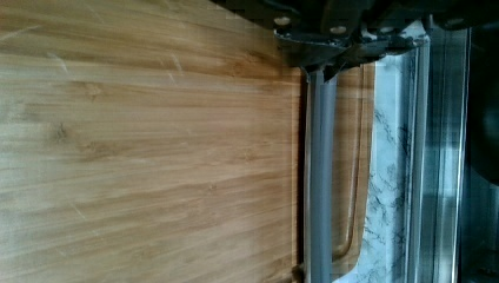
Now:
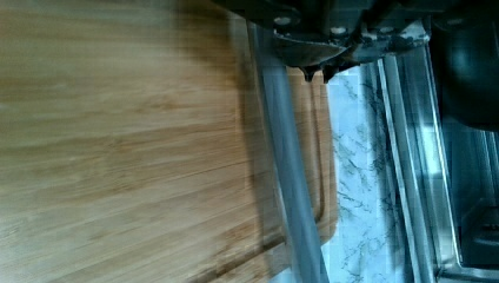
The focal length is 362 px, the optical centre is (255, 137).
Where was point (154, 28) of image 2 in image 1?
[251, 94]
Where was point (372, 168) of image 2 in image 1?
[393, 204]
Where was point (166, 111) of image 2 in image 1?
[249, 162]
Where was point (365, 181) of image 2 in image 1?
[385, 216]
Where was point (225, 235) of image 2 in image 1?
[275, 263]
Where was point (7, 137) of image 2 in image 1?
[146, 184]
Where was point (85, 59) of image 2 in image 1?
[201, 122]
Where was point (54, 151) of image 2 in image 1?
[173, 194]
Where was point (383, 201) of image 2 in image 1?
[396, 234]
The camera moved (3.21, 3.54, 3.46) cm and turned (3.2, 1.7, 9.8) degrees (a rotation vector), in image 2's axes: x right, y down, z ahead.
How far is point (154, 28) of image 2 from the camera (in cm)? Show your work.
Same point in image 1: (251, 94)
Lens distortion: small
Without the rotation = (251, 94) rotated by (-3.2, -1.7, -9.8) degrees = (235, 116)
Shift in y = 116 - 28 = 88 px
Pixels from centre = 116 - 137 = -21 px
Depth = (focal length * move down - pixels from centre * move ahead) / shift = (362 * 3.54 - (-21) * 3.46) / 88 = (1281.48 - (-72.66)) / 88 = 1354.14 / 88 = 15.4 cm
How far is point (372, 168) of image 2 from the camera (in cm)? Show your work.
Same point in image 1: (393, 204)
Lens distortion: small
Without the rotation = (393, 204) rotated by (-3.2, -1.7, -9.8) degrees = (393, 201)
Shift in y = 201 - 168 = 33 px
Pixels from centre = 201 - 137 = 64 px
Depth = (focal length * move down - pixels from centre * move ahead) / shift = (362 * 3.54 - 64 * 3.46) / 33 = (1281.48 - 221.44) / 33 = 1060.04 / 33 = 32.1 cm
